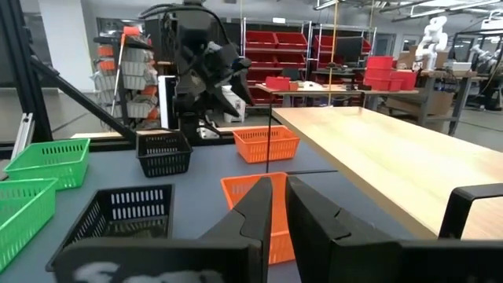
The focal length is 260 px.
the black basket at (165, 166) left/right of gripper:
Left.
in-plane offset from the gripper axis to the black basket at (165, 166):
18.1 cm to the left; 16.0 cm down.
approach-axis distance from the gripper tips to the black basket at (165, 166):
35.1 cm.
